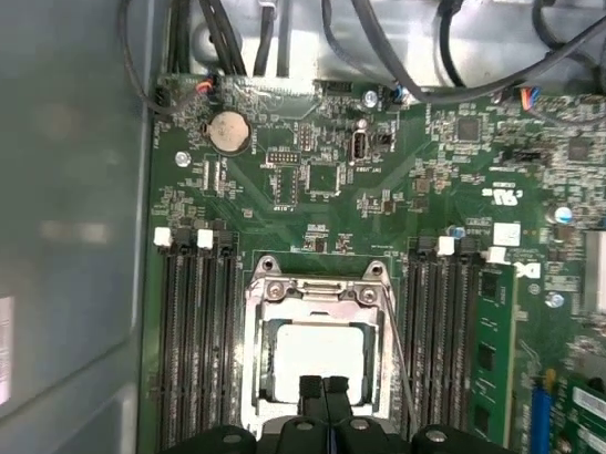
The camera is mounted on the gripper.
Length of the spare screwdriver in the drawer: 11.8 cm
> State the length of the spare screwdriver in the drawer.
The spare screwdriver in the drawer is 11.8 cm long.
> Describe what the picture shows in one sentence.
A black gripper reaches in from the bottom edge over a green computer motherboard with a processor in its socket, memory slots on both sides and black cables along the top.
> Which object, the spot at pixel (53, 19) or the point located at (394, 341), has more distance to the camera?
the point located at (394, 341)
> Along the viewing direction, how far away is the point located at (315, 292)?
21.9 cm
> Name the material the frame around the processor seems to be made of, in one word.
Metal
